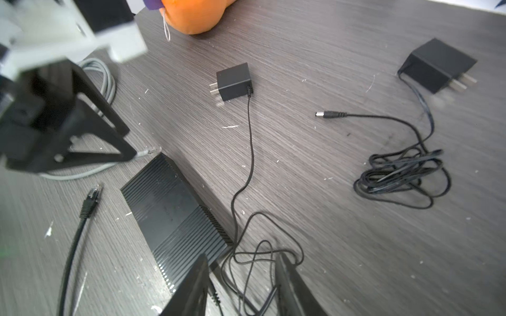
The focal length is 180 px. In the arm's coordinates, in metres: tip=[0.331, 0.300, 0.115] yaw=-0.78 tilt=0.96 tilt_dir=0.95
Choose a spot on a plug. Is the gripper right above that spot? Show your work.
Plug: at (232, 83)
Spot straight below the gripper: (263, 258)
Error right in the image ~ -0.026 m
Error up in the image ~ 0.207 m
Image right, in the arm's axes = (cos(yaw), sin(yaw)) = (cos(-0.78), sin(-0.78)) = (0.711, -0.703)
Image up, in the arm's axes = (-sin(yaw), cos(yaw)) = (0.703, 0.711)
Move = error right * image right + error up * image up = -0.026 * (0.711, -0.703) + 0.207 * (0.703, 0.711) = (0.127, 0.165) m
Target = tip + move = (0.331, 0.300) + (0.127, 0.165) = (0.458, 0.465) m
Distance to move = sqrt(0.127**2 + 0.165**2) = 0.208 m
Lined up (within 0.02 m)? 0.208 >= 0.02, so no
